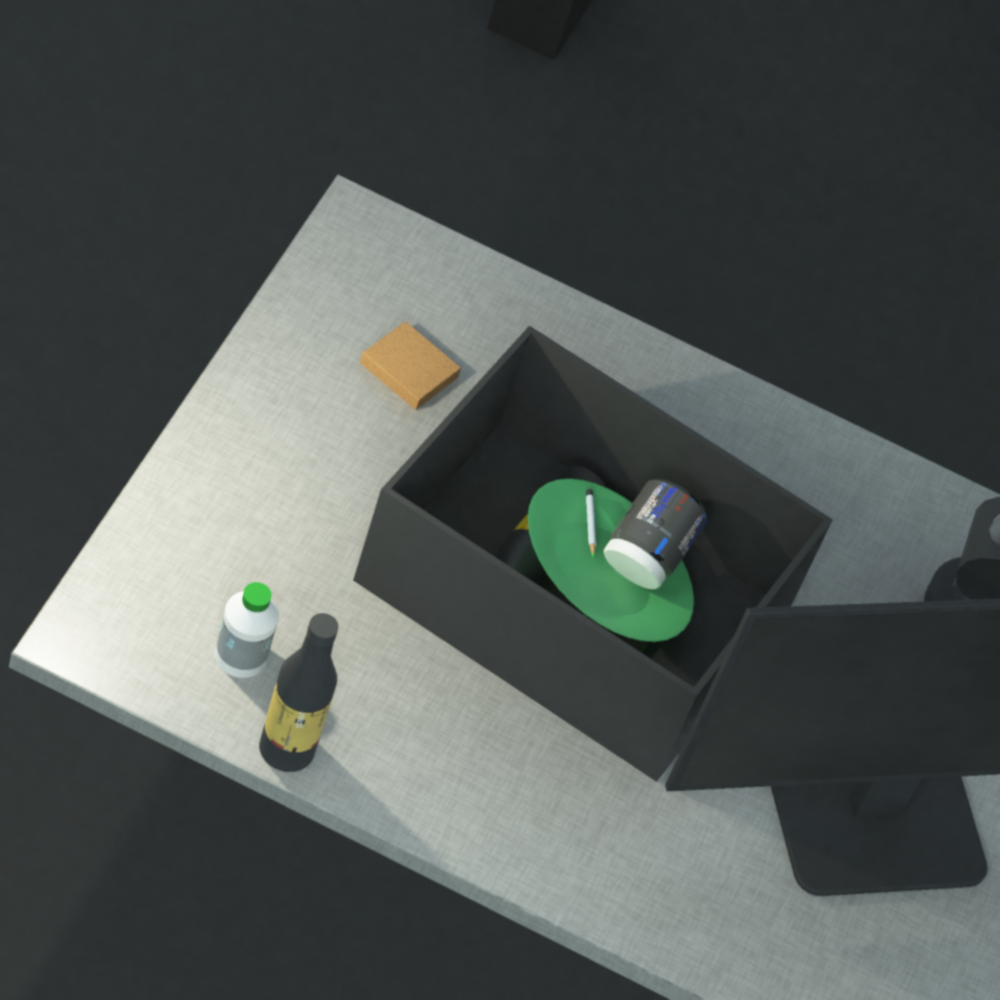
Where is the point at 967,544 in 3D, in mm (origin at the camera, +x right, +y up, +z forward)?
(518, -49, 3936)

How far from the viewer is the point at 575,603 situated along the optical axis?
3.800 m

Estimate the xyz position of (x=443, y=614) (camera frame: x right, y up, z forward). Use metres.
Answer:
(-0.061, -0.124, 3.833)

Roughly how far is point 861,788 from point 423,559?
530 mm

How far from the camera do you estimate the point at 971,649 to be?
3.562 meters

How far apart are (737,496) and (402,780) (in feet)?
1.637

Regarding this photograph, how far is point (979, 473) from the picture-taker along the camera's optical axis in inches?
203.28

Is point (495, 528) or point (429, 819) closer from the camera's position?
point (429, 819)

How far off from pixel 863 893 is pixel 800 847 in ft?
0.270

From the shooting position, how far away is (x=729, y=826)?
12.459 ft

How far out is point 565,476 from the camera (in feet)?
13.005

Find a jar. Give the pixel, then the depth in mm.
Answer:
(655,533), 3850 mm

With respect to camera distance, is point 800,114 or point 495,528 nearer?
point 495,528

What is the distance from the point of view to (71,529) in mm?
4768

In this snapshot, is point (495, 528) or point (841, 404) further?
point (841, 404)

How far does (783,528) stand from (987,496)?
360 millimetres

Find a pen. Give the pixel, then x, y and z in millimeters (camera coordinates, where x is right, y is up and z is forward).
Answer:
[591, 520], at (101, -23, 3915)

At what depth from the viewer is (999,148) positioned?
5.570 m

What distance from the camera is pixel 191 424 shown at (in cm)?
396.6
